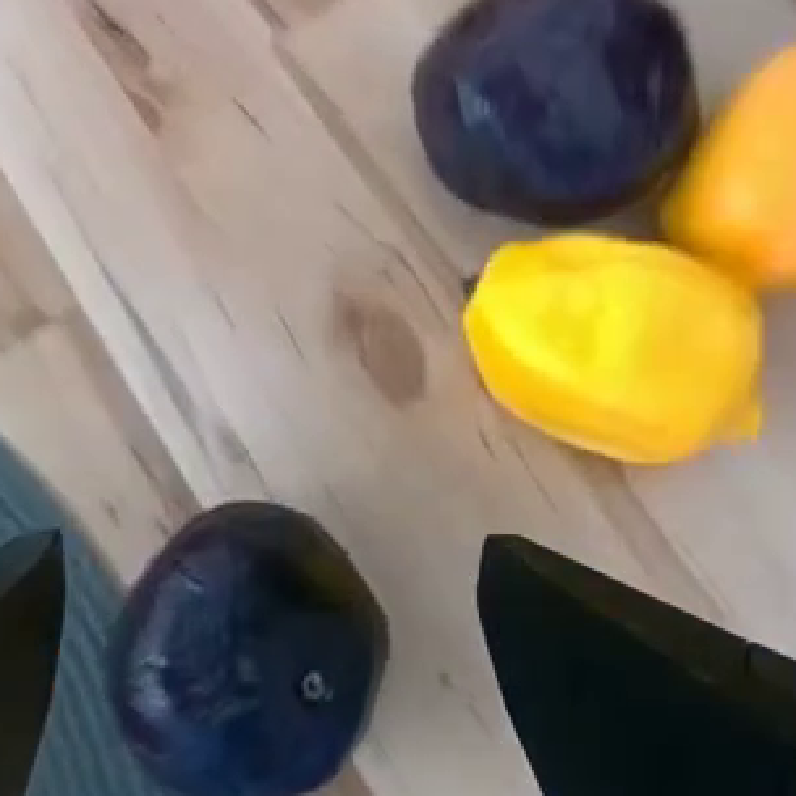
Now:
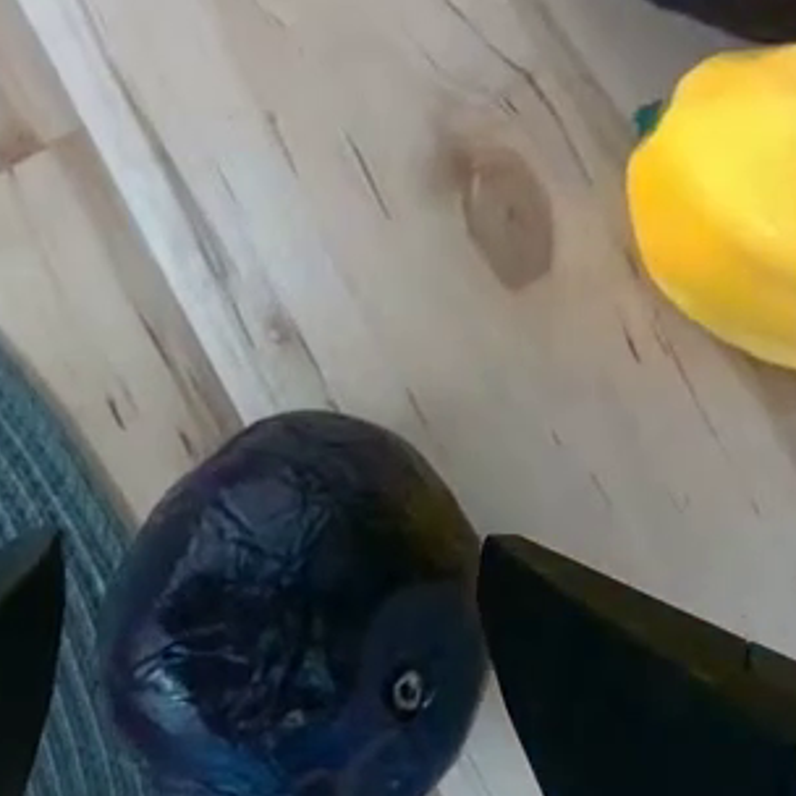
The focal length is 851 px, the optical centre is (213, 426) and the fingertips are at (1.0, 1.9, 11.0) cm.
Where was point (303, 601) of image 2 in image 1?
[234, 620]
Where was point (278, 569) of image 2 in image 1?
[218, 600]
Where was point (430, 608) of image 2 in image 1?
[325, 629]
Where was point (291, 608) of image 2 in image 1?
[227, 625]
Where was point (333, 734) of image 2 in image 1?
[261, 718]
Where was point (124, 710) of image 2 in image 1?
[121, 701]
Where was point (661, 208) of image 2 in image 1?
[489, 347]
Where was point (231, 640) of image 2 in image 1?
[190, 655]
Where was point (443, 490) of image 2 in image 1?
[338, 550]
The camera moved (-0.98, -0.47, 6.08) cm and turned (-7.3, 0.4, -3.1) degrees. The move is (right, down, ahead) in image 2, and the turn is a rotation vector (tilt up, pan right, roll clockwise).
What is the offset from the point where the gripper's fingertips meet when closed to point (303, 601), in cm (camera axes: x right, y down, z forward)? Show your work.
Match in image 1: (234, 620)
Lens distortion: small
Corrected for the turn = (234, 620) rotated by (7.3, -0.4, 3.1) degrees = (220, 509)
Disparity in y = 509 − 601 = -92 px
Pixels from centre = 509 − 426 = 83 px
Depth = (focal length × move down − pixels from centre × move ahead) / disparity = (851 × (-0.47) − 83 × 6.08) / (-92) = (-399.97 − 504.64) / (-92) = -904.61 / (-92) = 9.8 cm
Right of the camera = (x − centre x) × depth / focal length = (303 − 213) × 9.8 / 851 = 1.0 cm
Down from the camera = (y − centre y) × depth / focal length = (601 − 426) × 9.8 / 851 = 2.0 cm
From the fingertips = (right, down, depth) − fingertips = (1.0, 2.0, 9.8) − (1.0, 1.9, 11.0) = (0.0, 0.1, -1.2) cm
Between the fingers? yes
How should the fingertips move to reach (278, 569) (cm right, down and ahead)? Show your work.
Match in image 1: (218, 600)
Lens distortion: small
Corrected for the turn = (218, 600) rotated by (7.3, -0.4, 3.1) degrees = (206, 489)
Disparity in y = 489 − 569 = -80 px
Pixels from centre = 489 − 426 = 63 px
Depth = (focal length × move down − pixels from centre × move ahead) / disparity = (851 × (-0.47) − 63 × 6.08) / (-80) = (-399.97 − 383.04) / (-80) = -783.01 / (-80) = 9.8 cm
Right of the camera = (x − centre x) × depth / focal length = (278 − 213) × 9.8 / 851 = 0.7 cm
Down from the camera = (y − centre y) × depth / focal length = (569 − 426) × 9.8 / 851 = 1.6 cm
From the fingertips = (right, down, depth) − fingertips = (0.7, 1.6, 9.8) − (1.0, 1.9, 11.0) = (-0.3, -0.3, -1.2) cm
Between the fingers? yes
